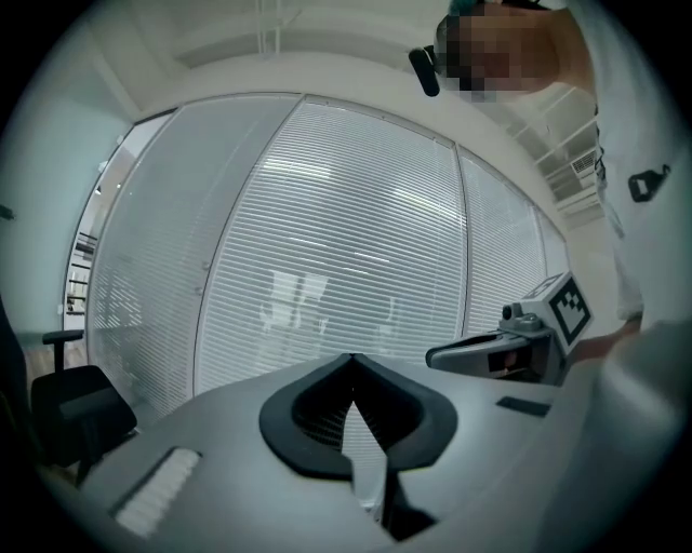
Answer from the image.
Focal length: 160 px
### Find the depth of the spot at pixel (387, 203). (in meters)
0.690 meters

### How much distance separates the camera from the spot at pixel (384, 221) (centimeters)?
67.2 centimeters

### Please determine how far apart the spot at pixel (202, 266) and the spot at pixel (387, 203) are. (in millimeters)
809 millimeters

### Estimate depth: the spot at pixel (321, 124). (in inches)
28.0 inches

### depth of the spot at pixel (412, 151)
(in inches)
30.7 inches

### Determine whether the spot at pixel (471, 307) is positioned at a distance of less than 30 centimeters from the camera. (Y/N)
N

